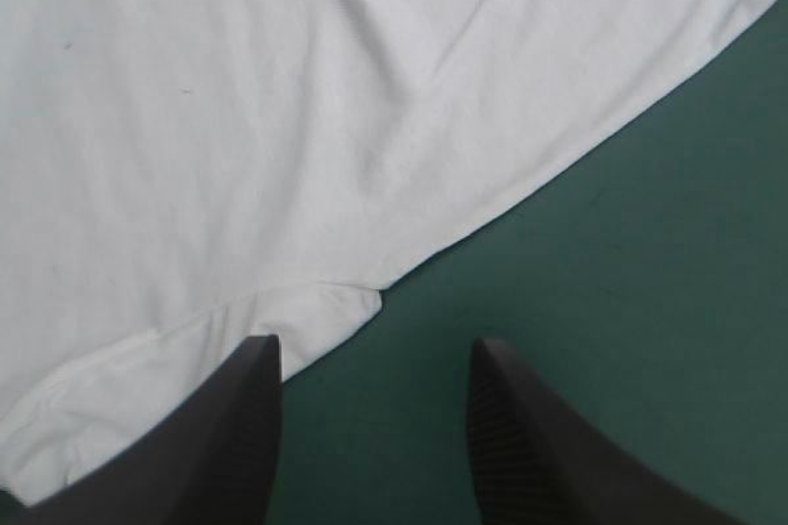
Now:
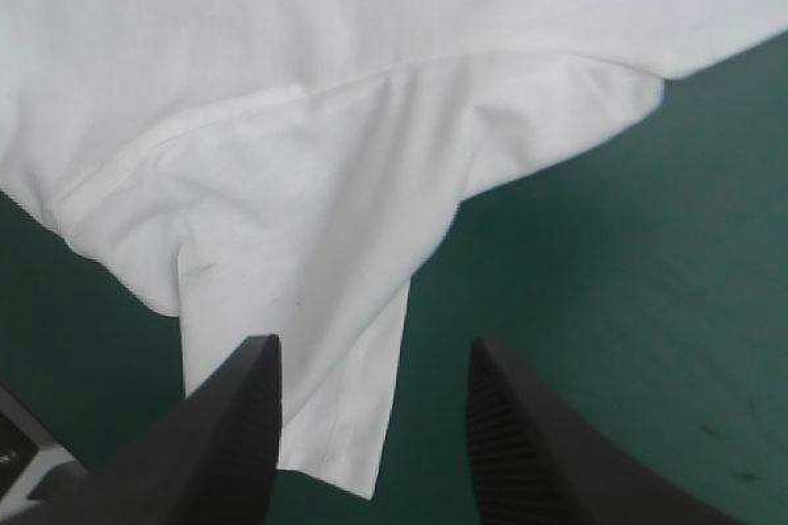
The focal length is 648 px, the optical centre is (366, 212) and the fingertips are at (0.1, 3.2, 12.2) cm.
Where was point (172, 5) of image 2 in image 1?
[65, 284]
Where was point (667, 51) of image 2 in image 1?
[373, 273]
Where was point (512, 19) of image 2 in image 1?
[283, 266]
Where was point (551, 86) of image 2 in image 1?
[309, 305]
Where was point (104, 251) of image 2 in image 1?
[9, 478]
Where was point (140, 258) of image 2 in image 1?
[37, 480]
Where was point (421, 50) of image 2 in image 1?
[230, 294]
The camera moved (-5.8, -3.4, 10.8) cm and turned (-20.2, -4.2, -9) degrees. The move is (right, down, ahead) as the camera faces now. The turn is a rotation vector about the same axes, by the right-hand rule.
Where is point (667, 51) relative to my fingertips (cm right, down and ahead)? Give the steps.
Match in image 1: (373, 273)
Lens distortion: small
With the camera's turn undone = (373, 273) rotated by (20.2, 4.2, 9) degrees = (430, 45)
Shift in x = 430 - 667 = -237 px
Pixels from centre = 430 - 366 = 64 px
Depth = (focal length · move right - pixels from centre · move ahead) / shift = (648 · (-5.8) - 64 · 10.8) / (-237) = (-3758.4 - 691.2) / (-237) = -4449.6 / (-237) = 18.8 cm
Right of the camera ≈ 8.6 cm
Down from the camera ≈ -4.6 cm
From the fingertips = (right, down, depth) - fingertips = (8.6, -4.6, 18.8) - (0.1, 3.2, 12.2) = (8.5, -7.8, 6.6) cm
Between the fingers? no
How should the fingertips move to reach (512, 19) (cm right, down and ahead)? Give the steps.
Match in image 1: (283, 266)
Lens distortion: small
With the camera's turn undone = (283, 266) rotated by (20.2, 4.2, 9) degrees = (340, 24)
Shift in x = 340 - 512 = -172 px
Pixels from centre = 340 - 366 = -26 px
Depth = (focal length · move right - pixels from centre · move ahead) / shift = (648 · (-5.8) - (-26) · 10.8) / (-172) = (-3758.4 - (-280.8)) / (-172) = -3477.6 / (-172) = 20.2 cm
Right of the camera = (x - centre x) · depth / focal length = (512 - 366) · 20.2 / 648 = 4.6 cm
Down from the camera = (y - centre y) · depth / focal length = (19 - 212) · 20.2 / 648 = -6.0 cm
From the fingertips = (right, down, depth) - fingertips = (4.6, -6.0, 20.2) - (0.1, 3.2, 12.2) = (4.5, -9.2, 8.0) cm
Between the fingers? no
